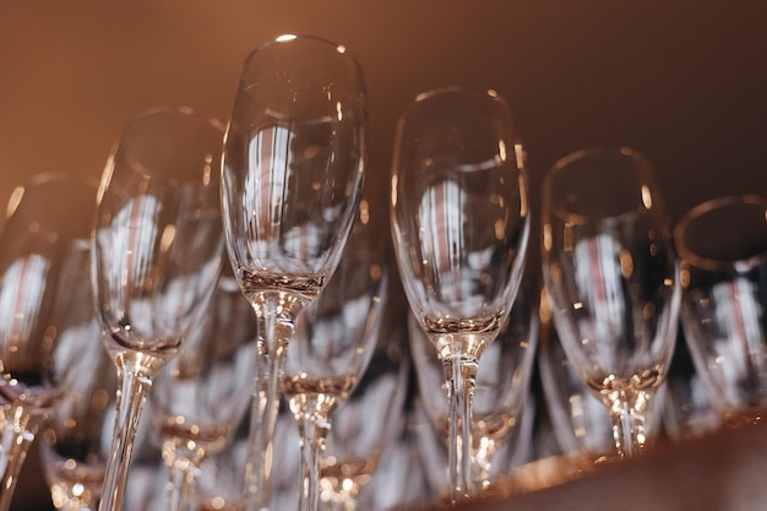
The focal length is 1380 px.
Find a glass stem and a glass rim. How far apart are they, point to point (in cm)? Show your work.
Glass stem: at (460, 422), depth ≈ 58.1 cm
Glass rim: at (306, 38), depth ≈ 62.8 cm
Offset across the image ≈ 18.2 cm
Depth offset = 62.8 − 58.1 = 4.7 cm
Distance = √(offset across the image² + depth offset²) = √(18.2² + 4.7²) = 18.8 cm
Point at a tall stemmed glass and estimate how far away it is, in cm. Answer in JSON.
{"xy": [461, 235], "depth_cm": 62.6}
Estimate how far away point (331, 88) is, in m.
0.614
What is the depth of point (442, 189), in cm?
64.4
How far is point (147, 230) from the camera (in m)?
0.672
